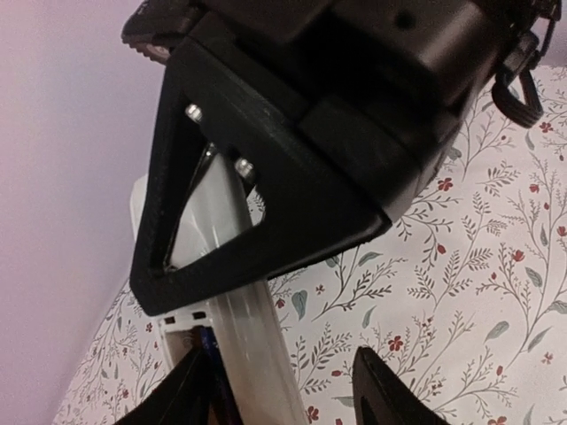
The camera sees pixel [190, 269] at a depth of 76 mm.
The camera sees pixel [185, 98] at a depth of 71 mm.
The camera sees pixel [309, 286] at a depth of 325 mm.
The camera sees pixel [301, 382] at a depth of 265 mm.
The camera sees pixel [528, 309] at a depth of 192 mm.
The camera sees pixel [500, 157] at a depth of 282 mm.
